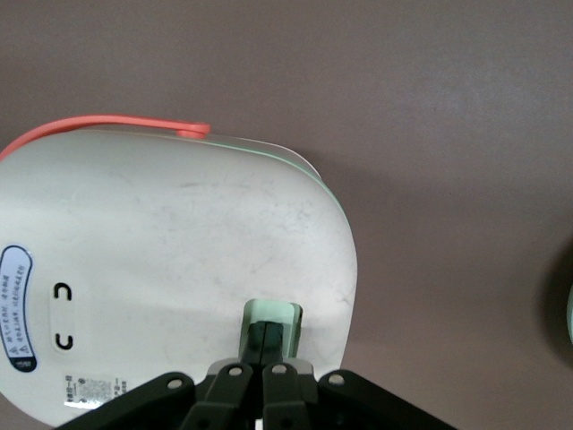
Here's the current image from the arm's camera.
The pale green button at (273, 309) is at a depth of 149 mm.
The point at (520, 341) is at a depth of 356 mm.
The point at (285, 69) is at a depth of 298 mm.
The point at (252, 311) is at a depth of 149 mm.
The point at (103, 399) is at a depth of 162 mm.
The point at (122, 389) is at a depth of 159 mm.
